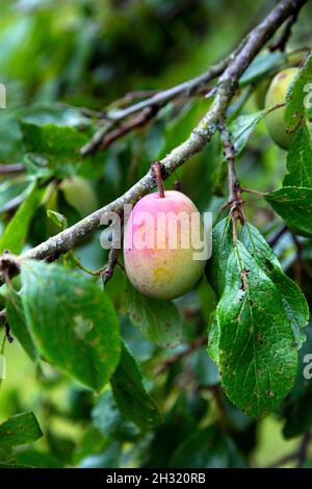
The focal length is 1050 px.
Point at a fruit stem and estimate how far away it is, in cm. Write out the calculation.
Position in the image: (158, 178)
Endpoints: (155, 161), (162, 198)
Size in pixels = √((162 - 155)² + (198 - 161)²) = 38 px
True size ≈ 1.5 cm
Distance = focal length · true size / size in pixels = 1050 · 1.5 / 38 = 41.4 cm
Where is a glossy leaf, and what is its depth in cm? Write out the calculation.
Position in the image: (71, 323)
Endpoints: (31, 261), (107, 381)
Size in pixels = √((107 - 31)² + (381 - 261)²) = 142 px
True size ≈ 5.0 cm
Distance = focal length · true size / size in pixels = 1050 · 5.0 / 142 = 37.0 cm
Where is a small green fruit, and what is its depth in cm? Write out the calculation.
Position in the image: (279, 112)
Endpoints: (278, 145), (282, 70)
Size in pixels = √((282 - 278)² + (145 - 70)²) = 75 px
True size ≈ 3.4 cm
Distance = focal length · true size / size in pixels = 1050 · 3.4 / 75 = 47.6 cm
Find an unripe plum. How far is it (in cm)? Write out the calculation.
Position in the image: (161, 247)
Endpoints: (162, 298), (166, 190)
Size in pixels = √((166 - 162)² + (298 - 190)²) = 108 px
True size ≈ 4.2 cm
Distance = focal length · true size / size in pixels = 1050 · 4.2 / 108 = 40.8 cm
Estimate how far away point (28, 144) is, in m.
0.55
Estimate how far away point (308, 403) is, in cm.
54.6
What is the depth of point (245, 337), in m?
0.40
